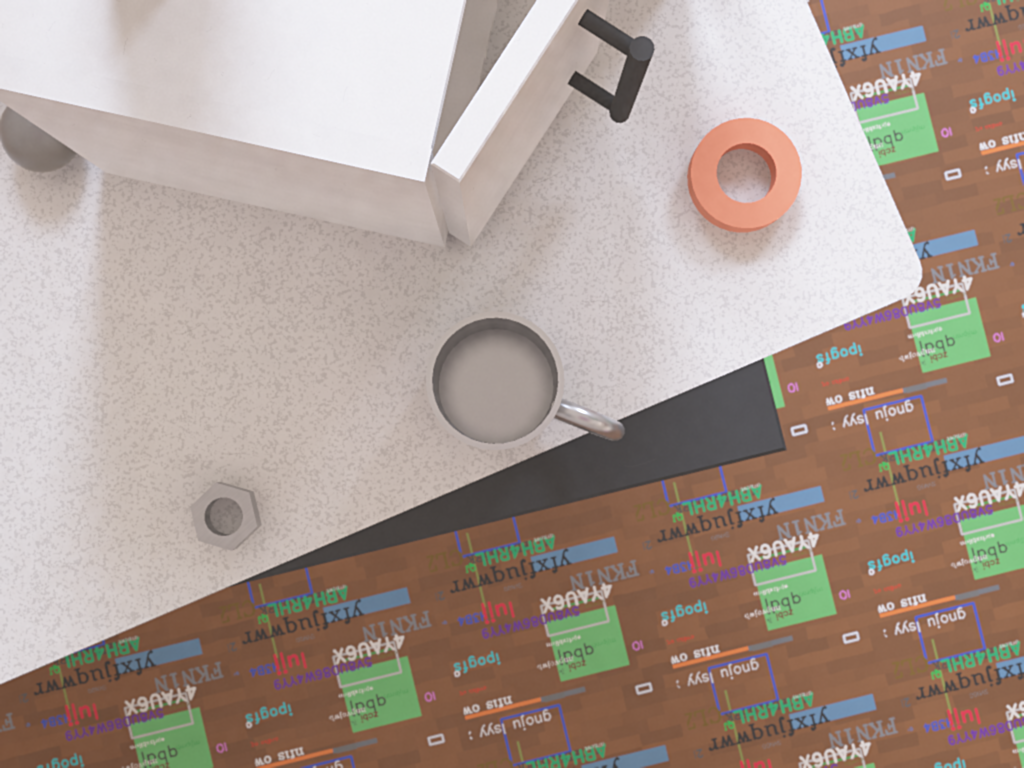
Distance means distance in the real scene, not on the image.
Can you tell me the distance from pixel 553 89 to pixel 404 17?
14.3 centimetres

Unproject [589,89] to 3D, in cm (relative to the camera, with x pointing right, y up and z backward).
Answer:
(3.9, 15.0, -85.6)

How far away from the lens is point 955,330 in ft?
5.27

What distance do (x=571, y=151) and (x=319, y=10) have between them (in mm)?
256

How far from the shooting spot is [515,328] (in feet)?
2.87

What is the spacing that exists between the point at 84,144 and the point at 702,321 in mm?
334

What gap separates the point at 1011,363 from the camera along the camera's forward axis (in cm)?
160.5

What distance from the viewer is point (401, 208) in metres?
0.78

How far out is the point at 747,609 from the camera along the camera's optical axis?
5.236 feet

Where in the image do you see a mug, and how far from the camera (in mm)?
(503, 384), 904 mm

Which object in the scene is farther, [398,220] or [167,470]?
[167,470]

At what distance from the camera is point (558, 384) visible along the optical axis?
820mm

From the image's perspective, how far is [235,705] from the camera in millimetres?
1591

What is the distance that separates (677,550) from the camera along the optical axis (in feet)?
5.24

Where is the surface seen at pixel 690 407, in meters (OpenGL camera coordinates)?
(0.096, -0.013, -0.909)

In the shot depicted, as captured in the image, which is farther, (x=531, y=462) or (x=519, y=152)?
(x=531, y=462)

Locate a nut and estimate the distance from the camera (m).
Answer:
(206, 525), 0.888 m

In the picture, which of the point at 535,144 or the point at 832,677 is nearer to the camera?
the point at 535,144

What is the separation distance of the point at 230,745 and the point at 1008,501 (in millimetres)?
773
